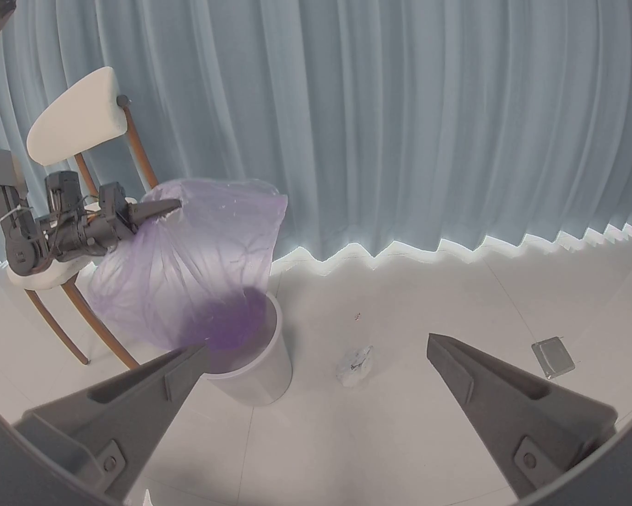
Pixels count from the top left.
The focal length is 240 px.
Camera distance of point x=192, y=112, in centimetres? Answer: Close to 60.4 cm.
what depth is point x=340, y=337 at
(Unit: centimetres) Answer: It's roughly 66.7 cm from the lens.
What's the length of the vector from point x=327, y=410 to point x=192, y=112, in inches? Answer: Approximately 35.1 in.
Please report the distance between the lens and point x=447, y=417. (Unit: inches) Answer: Its depth is about 17.9 in.
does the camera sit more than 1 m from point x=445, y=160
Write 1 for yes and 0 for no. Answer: 0
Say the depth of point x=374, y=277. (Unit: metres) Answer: Maybe 0.829 m.
